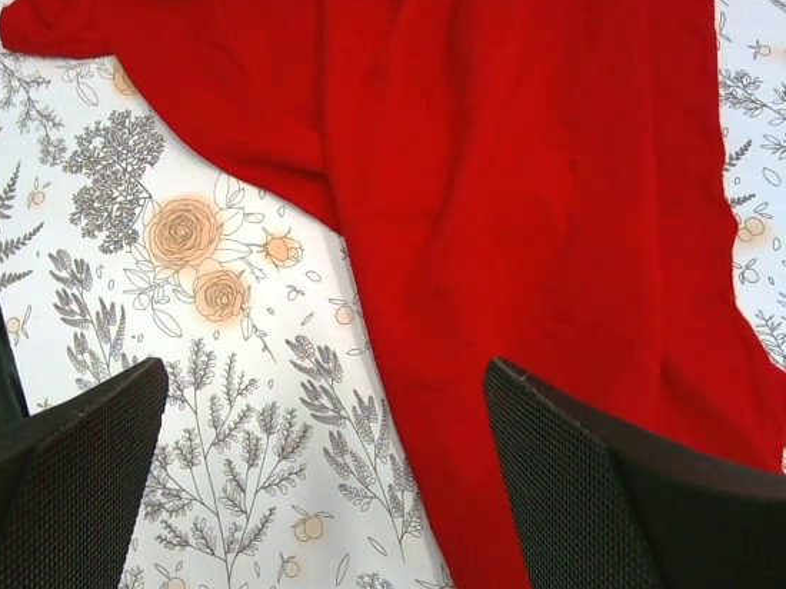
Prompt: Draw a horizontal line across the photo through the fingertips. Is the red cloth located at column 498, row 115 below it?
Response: No.

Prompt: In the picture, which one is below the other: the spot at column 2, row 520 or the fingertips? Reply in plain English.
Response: In the picture, the spot at column 2, row 520 is below the fingertips.

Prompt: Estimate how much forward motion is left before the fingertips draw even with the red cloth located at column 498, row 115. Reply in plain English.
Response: Looking down the gripper's axis, the fingertips are behind the red cloth located at column 498, row 115 by 15.2 cm.

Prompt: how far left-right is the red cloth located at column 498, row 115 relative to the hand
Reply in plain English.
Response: The sideways correction needed to align the end effector with the red cloth located at column 498, row 115 is 7.9 cm right.

